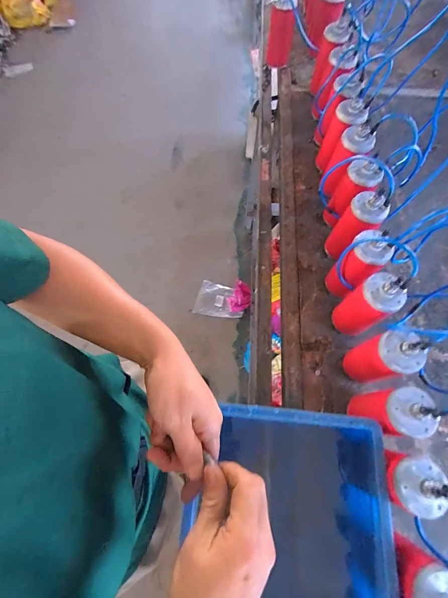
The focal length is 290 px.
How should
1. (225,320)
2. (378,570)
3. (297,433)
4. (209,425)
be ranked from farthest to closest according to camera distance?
(225,320), (297,433), (378,570), (209,425)

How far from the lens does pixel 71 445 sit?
26.1cm

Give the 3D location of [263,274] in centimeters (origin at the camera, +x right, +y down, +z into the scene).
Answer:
(9.8, -6.2, 70.9)

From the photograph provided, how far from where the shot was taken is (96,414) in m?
0.305

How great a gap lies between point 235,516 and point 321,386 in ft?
1.413

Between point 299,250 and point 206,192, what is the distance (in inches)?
45.63

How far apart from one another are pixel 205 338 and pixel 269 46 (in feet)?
3.963

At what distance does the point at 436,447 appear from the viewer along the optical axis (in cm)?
58.6

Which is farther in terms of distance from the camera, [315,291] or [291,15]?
[291,15]

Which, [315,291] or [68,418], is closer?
[68,418]

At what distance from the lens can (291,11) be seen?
34.23 inches

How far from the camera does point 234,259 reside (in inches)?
60.88

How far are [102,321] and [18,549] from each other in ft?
0.655

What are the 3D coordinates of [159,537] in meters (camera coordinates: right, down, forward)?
(-0.114, 0.423, 0.508)

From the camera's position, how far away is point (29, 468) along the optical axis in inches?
8.45

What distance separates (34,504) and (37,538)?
24 mm

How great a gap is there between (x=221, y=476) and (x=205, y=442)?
1.50 inches

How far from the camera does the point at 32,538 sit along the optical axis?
0.676ft

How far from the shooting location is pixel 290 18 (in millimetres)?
893

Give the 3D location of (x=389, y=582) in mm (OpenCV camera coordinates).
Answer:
(223, 382, 385)

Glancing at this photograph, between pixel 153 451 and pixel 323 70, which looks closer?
pixel 153 451

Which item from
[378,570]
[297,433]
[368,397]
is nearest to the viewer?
[378,570]

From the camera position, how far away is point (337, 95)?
715 millimetres
